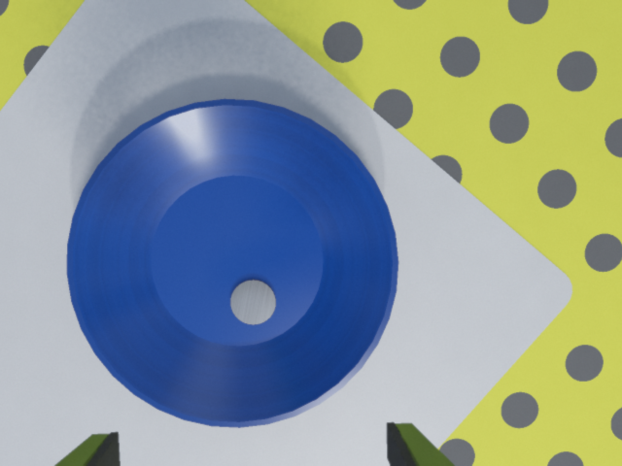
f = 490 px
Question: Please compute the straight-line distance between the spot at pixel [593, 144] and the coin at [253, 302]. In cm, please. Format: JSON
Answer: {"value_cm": 19.7}

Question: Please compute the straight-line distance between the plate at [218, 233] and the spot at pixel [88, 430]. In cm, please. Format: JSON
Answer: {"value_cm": 13.2}

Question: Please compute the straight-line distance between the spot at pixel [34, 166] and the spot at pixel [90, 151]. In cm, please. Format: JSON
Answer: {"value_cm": 3.1}

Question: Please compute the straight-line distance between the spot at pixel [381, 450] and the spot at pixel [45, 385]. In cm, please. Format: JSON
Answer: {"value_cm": 18.9}

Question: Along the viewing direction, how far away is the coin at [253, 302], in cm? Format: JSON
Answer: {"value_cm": 25.6}

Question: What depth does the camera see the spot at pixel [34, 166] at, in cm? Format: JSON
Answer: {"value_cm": 25.1}

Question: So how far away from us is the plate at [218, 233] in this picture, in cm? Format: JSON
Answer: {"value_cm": 25.4}

